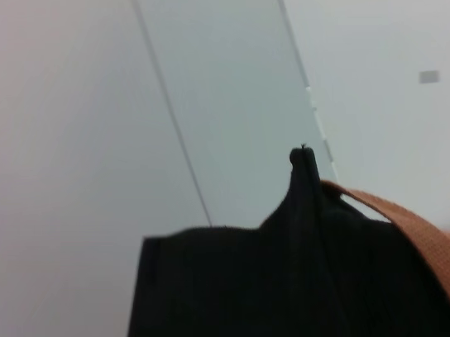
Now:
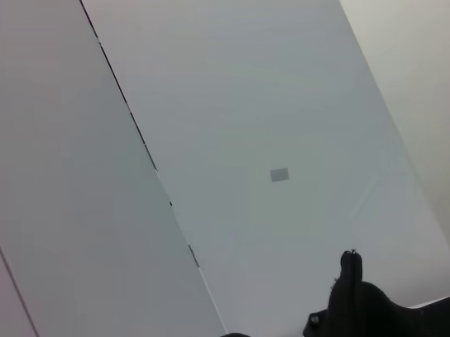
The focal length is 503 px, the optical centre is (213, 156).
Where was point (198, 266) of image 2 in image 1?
[331, 160]
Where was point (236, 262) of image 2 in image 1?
[371, 160]
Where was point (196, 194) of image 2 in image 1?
[338, 91]
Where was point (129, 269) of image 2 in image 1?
[270, 150]
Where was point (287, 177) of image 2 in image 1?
[436, 79]
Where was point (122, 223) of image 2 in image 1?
[267, 109]
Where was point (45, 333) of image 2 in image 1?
[203, 186]
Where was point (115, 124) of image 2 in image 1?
[267, 16]
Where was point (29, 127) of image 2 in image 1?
[196, 11]
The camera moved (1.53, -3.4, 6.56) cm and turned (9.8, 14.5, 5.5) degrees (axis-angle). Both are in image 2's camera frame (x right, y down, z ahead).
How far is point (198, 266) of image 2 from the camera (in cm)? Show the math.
Match in image 1: (331, 160)
Lens distortion: small
With the camera's turn undone = (331, 160) rotated by (-9.8, -14.5, -5.5) degrees = (206, 241)
Parallax in y = 241 - 266 = -25 px
Pixels from centre = 241 - 156 = 85 px
Depth = (focal length × move down - pixels from centre × move ahead) / parallax = (503 × (-3.4) - 85 × 6.56) / (-25) = (-1710.2 - 557.6) / (-25) = -2267.8 / (-25) = 90.7 cm
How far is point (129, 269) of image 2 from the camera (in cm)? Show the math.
Match in image 1: (270, 150)
Lens distortion: small
With the camera's turn undone = (270, 150) rotated by (-9.8, -14.5, -5.5) degrees = (145, 238)
Parallax in y = 238 - 269 = -31 px
Pixels from centre = 238 - 156 = 82 px
Depth = (focal length × move down - pixels from centre × move ahead) / parallax = (503 × (-3.4) - 82 × 6.56) / (-31) = (-1710.2 - 537.92) / (-31) = -2248.12 / (-31) = 72.5 cm
